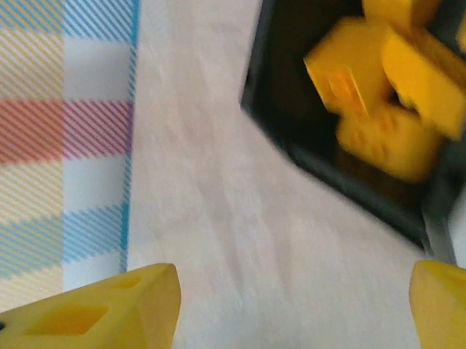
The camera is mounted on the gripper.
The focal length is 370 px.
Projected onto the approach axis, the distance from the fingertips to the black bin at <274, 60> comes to 117 millimetres.
